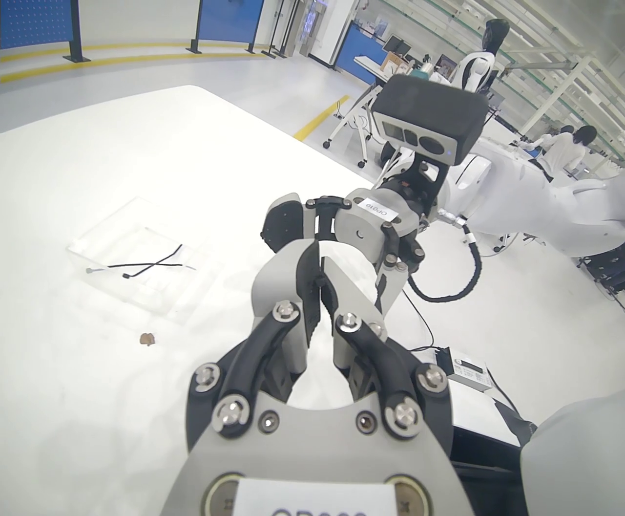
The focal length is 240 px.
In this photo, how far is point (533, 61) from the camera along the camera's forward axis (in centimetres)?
394.0

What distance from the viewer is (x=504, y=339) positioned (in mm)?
1595

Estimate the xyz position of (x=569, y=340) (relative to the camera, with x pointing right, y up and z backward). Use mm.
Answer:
(2313, -755, -1941)

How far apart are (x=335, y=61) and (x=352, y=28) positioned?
623 mm

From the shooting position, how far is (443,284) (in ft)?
5.513

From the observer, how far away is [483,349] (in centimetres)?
145.1

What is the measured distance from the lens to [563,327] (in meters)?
2.038

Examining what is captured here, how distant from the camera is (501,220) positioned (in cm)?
28.4

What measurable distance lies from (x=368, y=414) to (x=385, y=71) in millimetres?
2443

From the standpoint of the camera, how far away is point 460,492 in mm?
46

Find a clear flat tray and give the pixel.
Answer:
(98, 232)

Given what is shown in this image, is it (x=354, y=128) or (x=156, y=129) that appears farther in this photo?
(x=354, y=128)

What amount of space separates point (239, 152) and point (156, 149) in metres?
0.147

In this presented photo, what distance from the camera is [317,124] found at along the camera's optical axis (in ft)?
9.157

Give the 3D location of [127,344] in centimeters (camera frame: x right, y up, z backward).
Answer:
(-17.2, -7.8, -20.2)

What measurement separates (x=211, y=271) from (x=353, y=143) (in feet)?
9.573

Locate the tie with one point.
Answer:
(154,265)

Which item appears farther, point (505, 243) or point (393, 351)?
point (505, 243)

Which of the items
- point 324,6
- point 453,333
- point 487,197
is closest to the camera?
point 487,197
